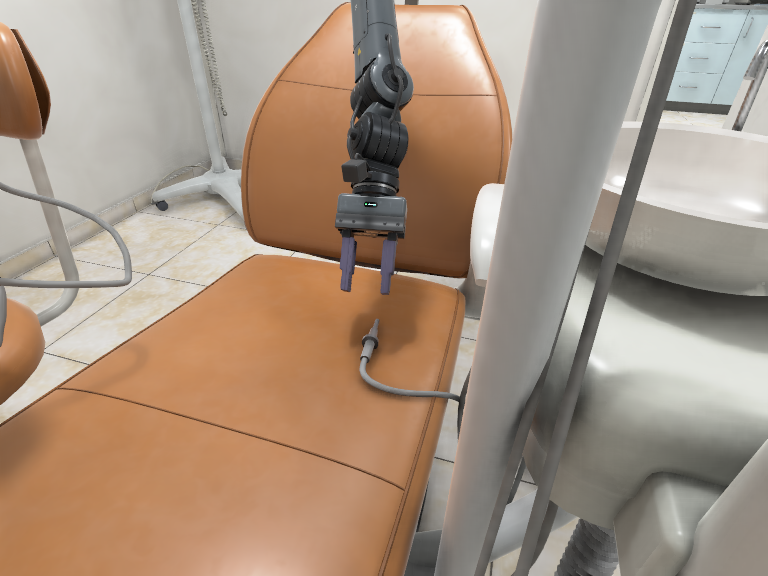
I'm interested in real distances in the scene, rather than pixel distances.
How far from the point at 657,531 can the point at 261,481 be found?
1.093 ft

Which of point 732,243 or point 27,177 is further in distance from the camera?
point 27,177

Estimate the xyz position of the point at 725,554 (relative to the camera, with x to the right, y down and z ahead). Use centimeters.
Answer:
(15.4, 12.0, 19.5)

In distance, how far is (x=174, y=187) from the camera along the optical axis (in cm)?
215.6

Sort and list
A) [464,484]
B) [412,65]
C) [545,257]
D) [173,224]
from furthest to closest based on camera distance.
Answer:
[173,224] → [412,65] → [464,484] → [545,257]

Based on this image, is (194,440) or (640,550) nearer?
(640,550)

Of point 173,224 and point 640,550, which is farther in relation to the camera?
point 173,224

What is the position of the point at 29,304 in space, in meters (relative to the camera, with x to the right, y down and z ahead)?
(-1.250, 0.058, 1.521)

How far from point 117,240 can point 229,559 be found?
407 mm

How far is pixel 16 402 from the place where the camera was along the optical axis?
1.163 meters

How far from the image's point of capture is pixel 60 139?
174.8 centimetres

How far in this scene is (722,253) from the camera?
0.270 meters

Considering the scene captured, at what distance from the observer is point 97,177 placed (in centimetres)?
193.6

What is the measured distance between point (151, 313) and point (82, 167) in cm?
86.7

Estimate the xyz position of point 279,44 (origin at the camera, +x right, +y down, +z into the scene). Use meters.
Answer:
(-0.533, -1.242, 2.201)

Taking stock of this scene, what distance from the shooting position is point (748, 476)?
188 millimetres

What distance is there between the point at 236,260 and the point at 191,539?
1525 millimetres

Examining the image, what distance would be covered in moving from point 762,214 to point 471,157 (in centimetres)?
48.2

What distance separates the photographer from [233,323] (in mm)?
675

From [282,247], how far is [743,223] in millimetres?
810

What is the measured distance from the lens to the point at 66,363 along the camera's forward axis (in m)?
1.286

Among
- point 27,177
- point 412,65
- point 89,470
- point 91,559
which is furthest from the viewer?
point 27,177

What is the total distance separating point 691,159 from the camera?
0.441m
